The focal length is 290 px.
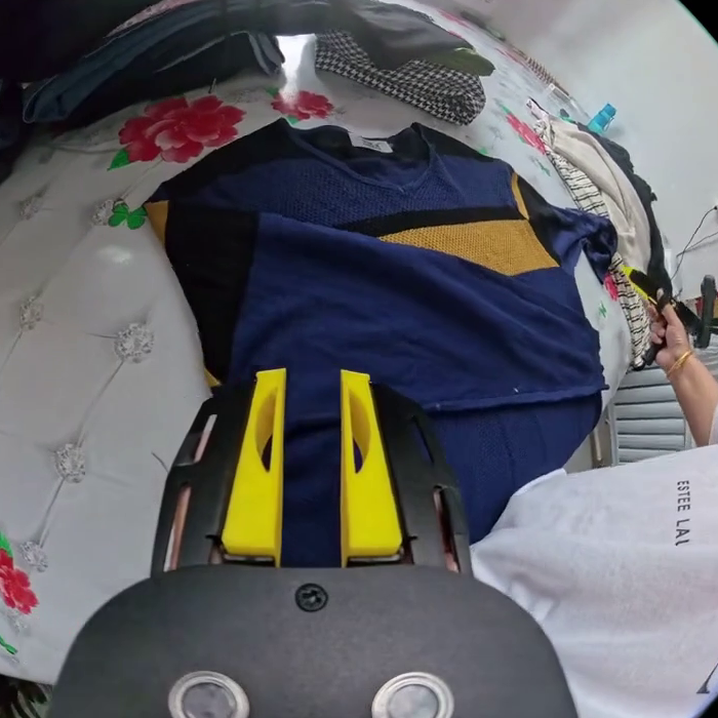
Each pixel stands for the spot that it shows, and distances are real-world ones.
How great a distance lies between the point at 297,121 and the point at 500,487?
0.531m

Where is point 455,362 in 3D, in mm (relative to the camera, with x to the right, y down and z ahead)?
(106, 3, 309)

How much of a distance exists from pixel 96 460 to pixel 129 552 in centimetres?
9.0

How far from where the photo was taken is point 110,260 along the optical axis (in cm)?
20.3

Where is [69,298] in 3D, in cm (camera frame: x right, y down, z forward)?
(-27.1, -6.3, 18.2)

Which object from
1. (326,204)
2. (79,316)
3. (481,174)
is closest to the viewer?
(79,316)

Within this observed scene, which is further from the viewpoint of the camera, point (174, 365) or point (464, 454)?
point (464, 454)

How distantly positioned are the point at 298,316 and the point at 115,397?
0.595 ft

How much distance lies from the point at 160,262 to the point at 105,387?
127mm

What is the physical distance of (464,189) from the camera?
0.380 m

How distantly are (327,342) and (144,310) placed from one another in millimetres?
172

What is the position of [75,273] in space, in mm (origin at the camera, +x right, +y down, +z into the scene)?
(-271, -90, 187)

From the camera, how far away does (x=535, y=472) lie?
1.095 ft

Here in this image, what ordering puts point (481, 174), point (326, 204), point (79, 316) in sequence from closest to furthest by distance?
point (79, 316) → point (326, 204) → point (481, 174)

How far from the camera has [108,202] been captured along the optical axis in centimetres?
20.7

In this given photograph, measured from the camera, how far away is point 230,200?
0.830ft

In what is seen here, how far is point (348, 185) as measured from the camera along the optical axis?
0.308 meters

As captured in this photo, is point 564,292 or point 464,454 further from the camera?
point 564,292

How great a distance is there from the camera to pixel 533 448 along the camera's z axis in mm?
338

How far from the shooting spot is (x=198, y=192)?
240 mm

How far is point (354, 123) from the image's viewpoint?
13.51 inches

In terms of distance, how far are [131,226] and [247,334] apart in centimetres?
17.6

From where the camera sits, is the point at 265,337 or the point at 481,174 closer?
the point at 265,337
